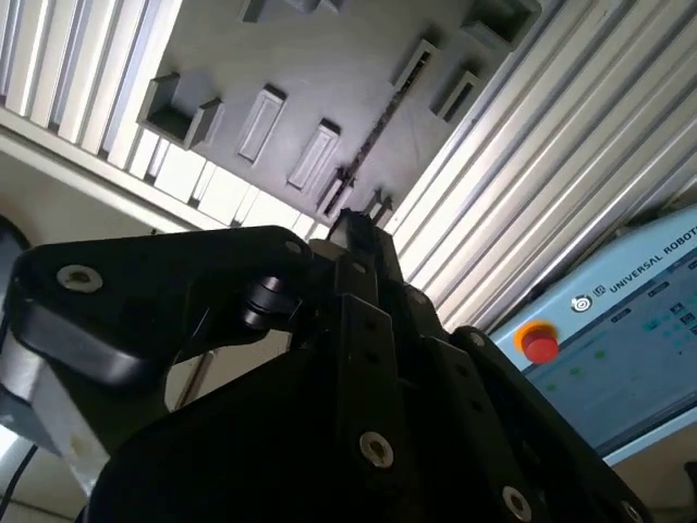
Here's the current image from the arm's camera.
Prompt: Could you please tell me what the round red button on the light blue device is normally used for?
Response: It is normally used to stop the robot quickly in an emergency.

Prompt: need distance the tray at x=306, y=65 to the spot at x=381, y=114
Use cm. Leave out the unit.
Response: 6.4

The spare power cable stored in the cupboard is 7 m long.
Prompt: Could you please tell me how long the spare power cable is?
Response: The spare power cable is 7 m long.

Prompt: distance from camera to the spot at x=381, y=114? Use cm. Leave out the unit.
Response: 32.1

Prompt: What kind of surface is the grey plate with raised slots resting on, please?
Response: A ridged, silvery metal surface

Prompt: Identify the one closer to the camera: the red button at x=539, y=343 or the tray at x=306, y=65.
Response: tray

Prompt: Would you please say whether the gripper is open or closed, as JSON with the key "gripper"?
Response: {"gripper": "closed"}

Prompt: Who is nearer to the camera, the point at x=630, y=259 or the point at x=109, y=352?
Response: point at x=109, y=352

